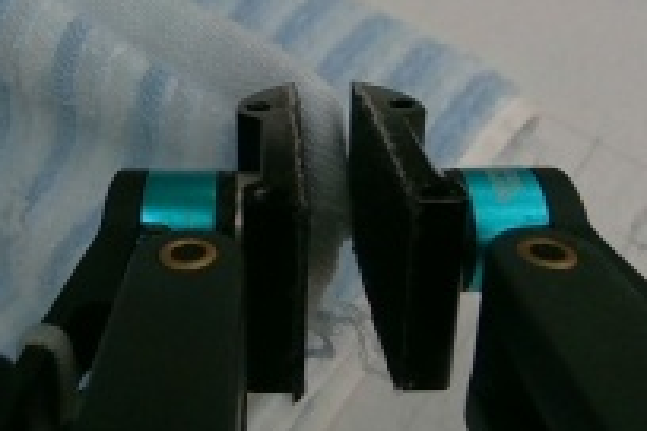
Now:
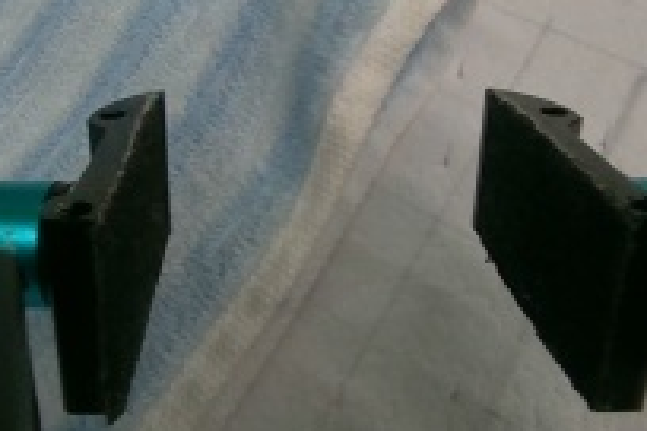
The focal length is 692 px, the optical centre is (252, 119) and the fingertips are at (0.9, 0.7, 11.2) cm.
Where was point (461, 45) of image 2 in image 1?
[536, 148]
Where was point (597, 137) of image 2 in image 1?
[627, 220]
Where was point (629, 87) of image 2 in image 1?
out of view
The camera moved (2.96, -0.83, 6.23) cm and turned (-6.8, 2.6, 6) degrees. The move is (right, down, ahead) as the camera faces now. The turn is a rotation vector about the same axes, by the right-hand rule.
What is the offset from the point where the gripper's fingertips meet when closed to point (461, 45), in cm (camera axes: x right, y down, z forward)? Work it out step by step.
Match in image 1: (536, 148)
Lens distortion: small
Corrected for the turn = (536, 148) rotated by (6.8, -2.6, -6) degrees = (498, 38)
Disparity in x = 498 - 461 = 37 px
Pixels from centre = 498 - 252 = 246 px
Depth = (focal length * move right - pixels from centre * move ahead) / disparity = (692 * 2.96 - 246 * 6.23) / 37 = (2048.32 - 1532.58) / 37 = 515.74 / 37 = 13.9 cm
Right of the camera = (x - centre x) * depth / focal length = (461 - 252) * 13.9 / 692 = 4.2 cm
Down from the camera = (y - centre y) * depth / focal length = (45 - 119) * 13.9 / 692 = -1.5 cm
Offset = (right, down, depth) - fingertips = (4.2, -1.5, 13.9) - (0.9, 0.7, 11.2) = (3.3, -2.2, 2.7) cm
Between the fingers? no
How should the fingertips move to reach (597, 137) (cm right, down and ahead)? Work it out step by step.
Match in image 1: (627, 220)
Lens distortion: small
Corrected for the turn = (627, 220) rotated by (6.8, -2.6, -6) degrees = (589, 99)
Disparity in y = 99 - 137 = -38 px
Pixels from centre = 99 - 119 = -20 px
Depth = (focal length * move down - pixels from centre * move ahead) / disparity = (692 * (-0.83) - (-20) * 6.23) / (-38) = (-574.36 - (-124.6)) / (-38) = -449.76 / (-38) = 11.8 cm
Right of the camera = (x - centre x) * depth / focal length = (597 - 252) * 11.8 / 692 = 5.9 cm
Down from the camera = (y - centre y) * depth / focal length = (137 - 119) * 11.8 / 692 = 0.3 cm
Offset = (right, down, depth) - fingertips = (5.9, 0.3, 11.8) - (0.9, 0.7, 11.2) = (5.0, -0.4, 0.6) cm
Between the fingers? no
